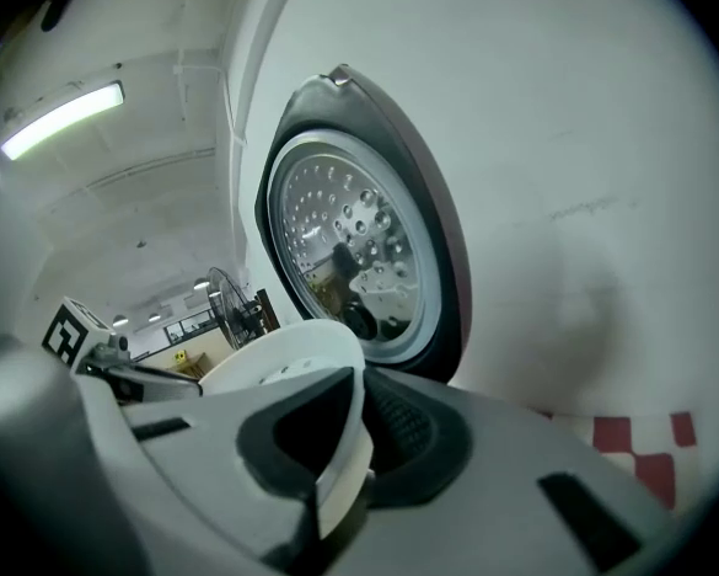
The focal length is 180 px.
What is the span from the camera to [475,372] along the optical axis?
29.1 centimetres

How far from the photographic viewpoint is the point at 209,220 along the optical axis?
3.231 metres

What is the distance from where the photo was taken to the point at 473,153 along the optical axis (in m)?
0.181

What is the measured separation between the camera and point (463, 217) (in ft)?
0.745

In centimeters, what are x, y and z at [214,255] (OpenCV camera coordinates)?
(-386.3, -82.9, 416.2)

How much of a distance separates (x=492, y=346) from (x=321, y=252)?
0.293 metres

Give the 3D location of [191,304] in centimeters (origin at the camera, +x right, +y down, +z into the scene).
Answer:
(-505.5, 55.5, 445.4)

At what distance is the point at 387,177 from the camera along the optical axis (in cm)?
8.5

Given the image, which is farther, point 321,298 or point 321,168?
point 321,298

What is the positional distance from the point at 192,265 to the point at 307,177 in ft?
20.074

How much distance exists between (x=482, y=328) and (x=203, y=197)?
4.275 metres

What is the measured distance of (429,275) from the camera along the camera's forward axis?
98 millimetres

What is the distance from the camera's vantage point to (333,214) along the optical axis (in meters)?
0.142

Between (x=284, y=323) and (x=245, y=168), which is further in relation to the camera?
(x=284, y=323)

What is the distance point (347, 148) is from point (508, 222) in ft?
0.703

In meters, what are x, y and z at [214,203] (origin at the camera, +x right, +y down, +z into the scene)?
(-2.894, -1.642, 2.924)

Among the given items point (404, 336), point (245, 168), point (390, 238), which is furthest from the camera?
point (245, 168)

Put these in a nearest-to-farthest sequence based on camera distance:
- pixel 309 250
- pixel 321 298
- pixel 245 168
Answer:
pixel 309 250, pixel 321 298, pixel 245 168

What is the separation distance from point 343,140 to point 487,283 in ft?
0.835

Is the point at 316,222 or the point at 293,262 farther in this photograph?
the point at 293,262

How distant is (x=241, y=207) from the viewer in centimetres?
152.1

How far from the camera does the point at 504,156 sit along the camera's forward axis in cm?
15.6

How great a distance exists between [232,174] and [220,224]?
9.960ft
